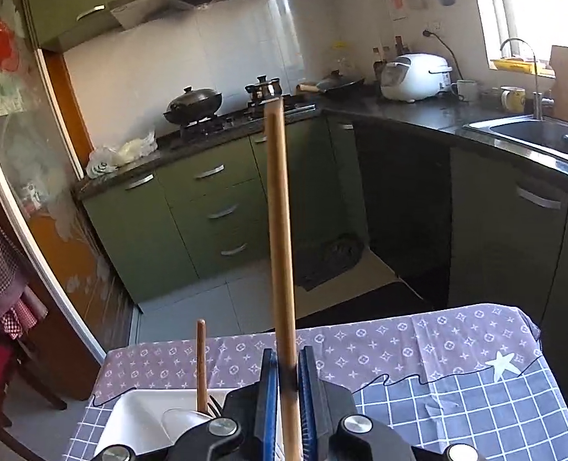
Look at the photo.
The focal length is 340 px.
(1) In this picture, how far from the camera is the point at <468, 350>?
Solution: 0.33 m
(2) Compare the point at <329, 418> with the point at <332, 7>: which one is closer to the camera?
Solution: The point at <329, 418>
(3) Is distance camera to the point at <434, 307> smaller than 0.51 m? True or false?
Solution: False
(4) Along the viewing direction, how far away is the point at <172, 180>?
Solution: 1.57 m
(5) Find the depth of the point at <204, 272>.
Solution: 1.82 m
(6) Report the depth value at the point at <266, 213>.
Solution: 1.78 m
